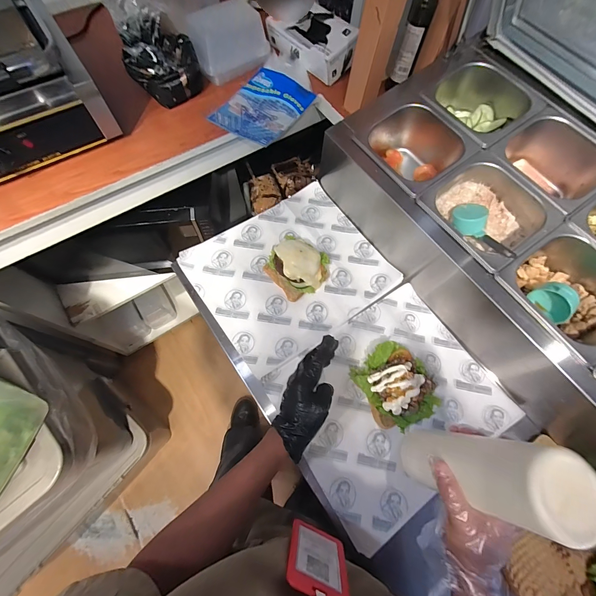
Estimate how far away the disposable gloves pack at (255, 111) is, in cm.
66.9
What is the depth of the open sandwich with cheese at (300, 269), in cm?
58.4
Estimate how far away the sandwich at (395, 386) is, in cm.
50.4
